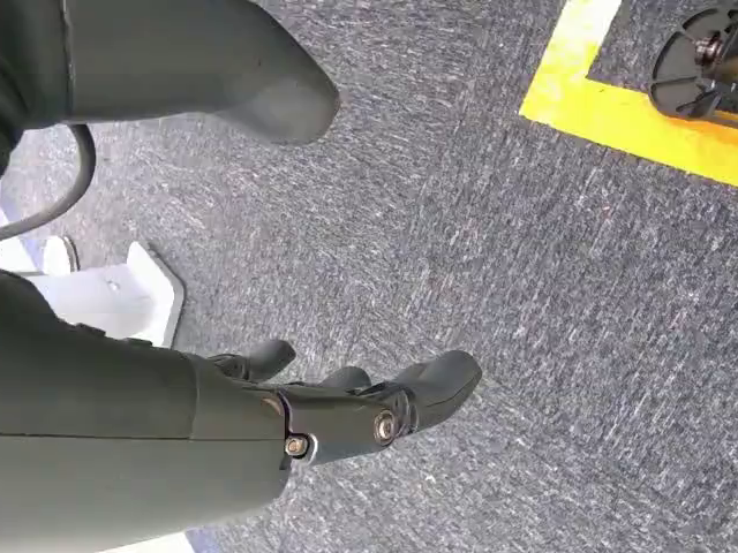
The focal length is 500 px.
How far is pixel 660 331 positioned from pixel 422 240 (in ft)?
1.015

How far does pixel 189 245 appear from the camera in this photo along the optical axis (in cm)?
112.4

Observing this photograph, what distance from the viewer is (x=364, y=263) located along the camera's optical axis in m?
0.778

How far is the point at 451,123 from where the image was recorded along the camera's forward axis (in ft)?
2.212

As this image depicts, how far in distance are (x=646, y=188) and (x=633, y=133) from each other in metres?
0.060

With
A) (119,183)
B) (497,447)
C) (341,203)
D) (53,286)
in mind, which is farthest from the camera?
(119,183)

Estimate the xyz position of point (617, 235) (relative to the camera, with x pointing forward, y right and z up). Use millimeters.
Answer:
(543, 263, 43)

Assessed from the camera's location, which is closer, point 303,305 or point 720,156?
point 720,156

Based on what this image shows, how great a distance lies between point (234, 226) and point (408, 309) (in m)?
0.461

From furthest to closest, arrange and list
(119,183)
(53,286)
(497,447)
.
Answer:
(119,183) > (53,286) > (497,447)

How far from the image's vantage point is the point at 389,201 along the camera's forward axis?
74.4 cm

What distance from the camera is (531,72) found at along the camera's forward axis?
60.2 cm

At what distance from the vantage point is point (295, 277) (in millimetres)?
886

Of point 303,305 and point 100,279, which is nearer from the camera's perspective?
point 303,305

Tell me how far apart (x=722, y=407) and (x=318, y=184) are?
618 millimetres

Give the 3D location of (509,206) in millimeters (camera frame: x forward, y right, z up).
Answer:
(622, 171, 86)

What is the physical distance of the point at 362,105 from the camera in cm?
77.5

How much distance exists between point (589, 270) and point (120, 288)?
40.26 inches

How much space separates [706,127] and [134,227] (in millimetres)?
1266

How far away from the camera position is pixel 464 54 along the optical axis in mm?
660

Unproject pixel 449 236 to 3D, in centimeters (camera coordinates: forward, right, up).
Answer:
(67.8, 10.7, 5.3)

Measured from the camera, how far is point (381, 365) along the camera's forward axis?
76.1 centimetres

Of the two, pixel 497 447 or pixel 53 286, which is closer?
pixel 497 447
